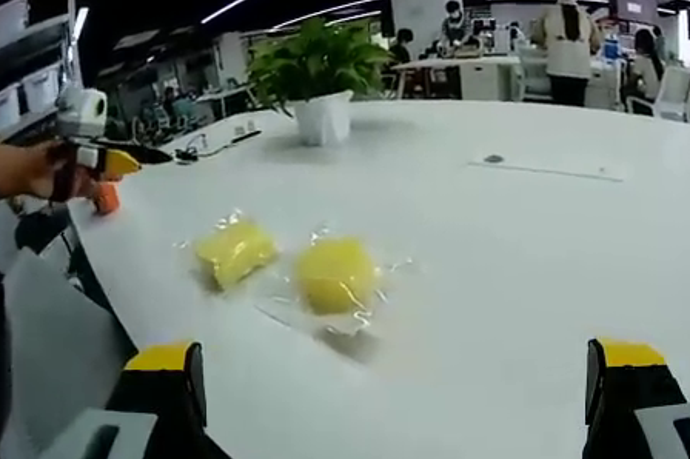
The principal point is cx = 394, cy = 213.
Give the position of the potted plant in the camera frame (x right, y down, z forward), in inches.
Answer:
(-6.3, -14.0, 27.9)
